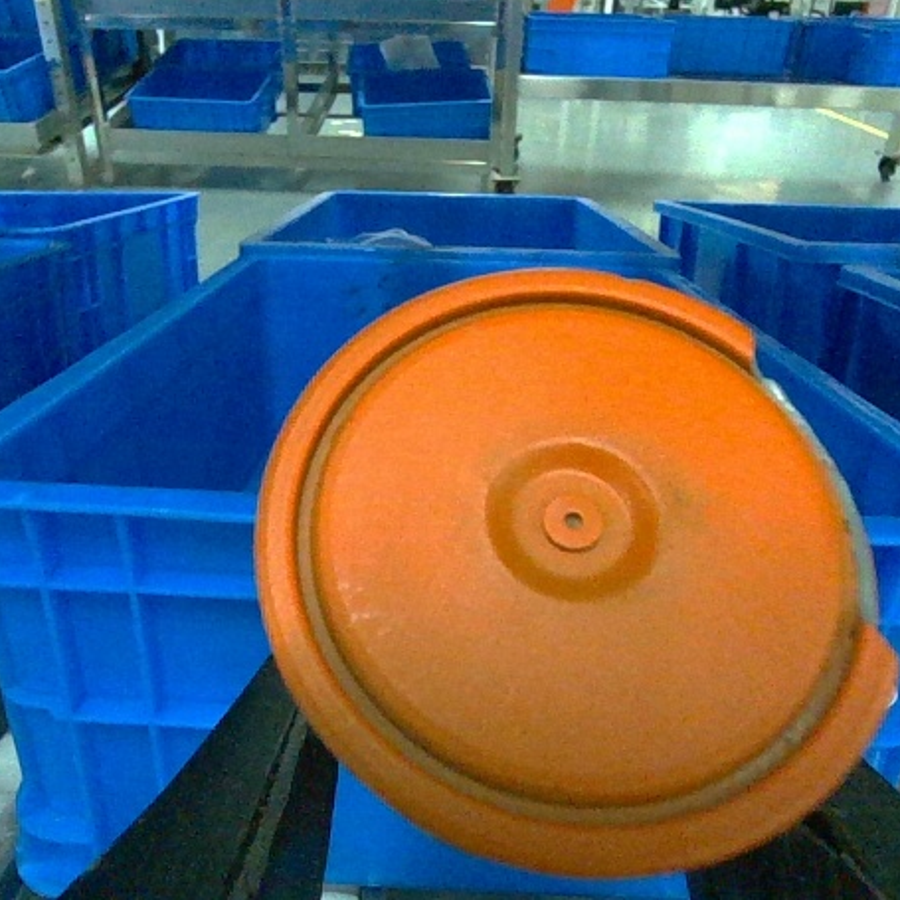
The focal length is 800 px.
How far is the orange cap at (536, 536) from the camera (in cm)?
6.3
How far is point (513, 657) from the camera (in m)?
0.063
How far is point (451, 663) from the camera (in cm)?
6.3
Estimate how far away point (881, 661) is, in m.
0.063
